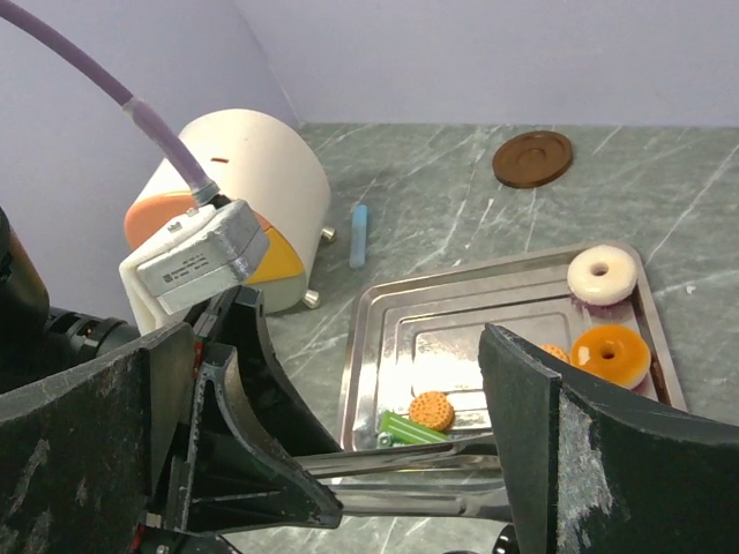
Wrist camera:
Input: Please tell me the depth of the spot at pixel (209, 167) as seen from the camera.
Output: Approximately 584 mm
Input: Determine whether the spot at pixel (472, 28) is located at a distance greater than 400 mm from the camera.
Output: Yep
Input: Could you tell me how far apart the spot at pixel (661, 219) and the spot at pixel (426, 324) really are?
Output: Approximately 299 mm
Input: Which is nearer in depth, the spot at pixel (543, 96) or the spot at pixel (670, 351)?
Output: The spot at pixel (670, 351)
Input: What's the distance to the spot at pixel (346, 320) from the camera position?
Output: Approximately 686 mm
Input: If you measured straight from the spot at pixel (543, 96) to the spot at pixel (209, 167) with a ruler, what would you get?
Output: Approximately 493 mm
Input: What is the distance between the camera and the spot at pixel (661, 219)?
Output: Approximately 590 mm
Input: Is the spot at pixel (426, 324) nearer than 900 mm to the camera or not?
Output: Yep
